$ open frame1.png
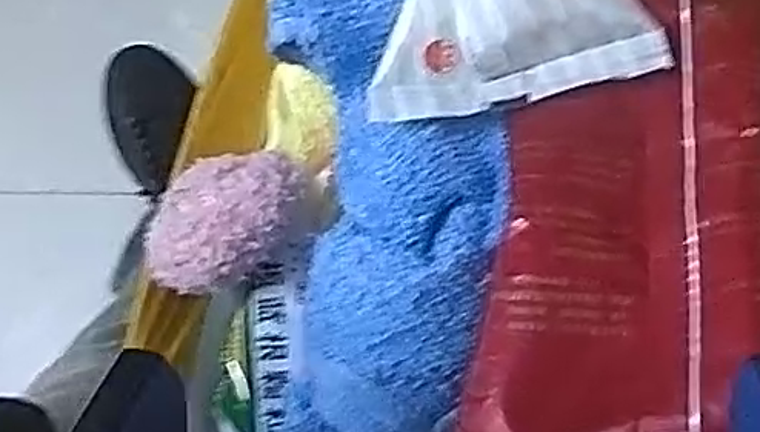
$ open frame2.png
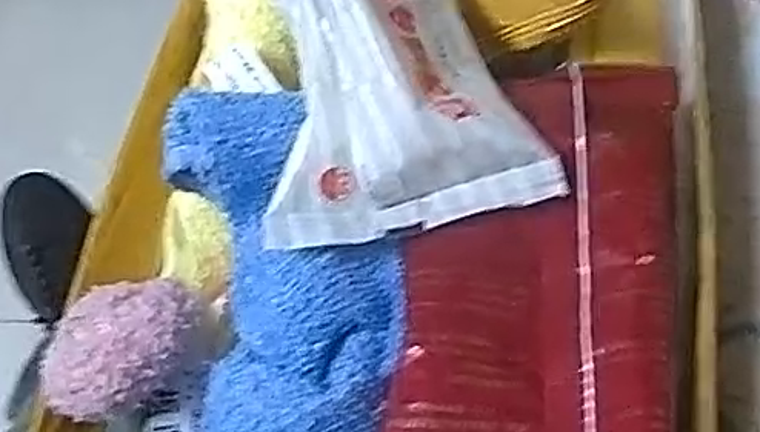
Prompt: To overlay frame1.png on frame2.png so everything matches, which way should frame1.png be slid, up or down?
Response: down

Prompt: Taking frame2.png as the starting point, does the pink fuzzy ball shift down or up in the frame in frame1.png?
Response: up

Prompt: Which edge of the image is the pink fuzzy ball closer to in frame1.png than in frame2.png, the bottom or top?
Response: top

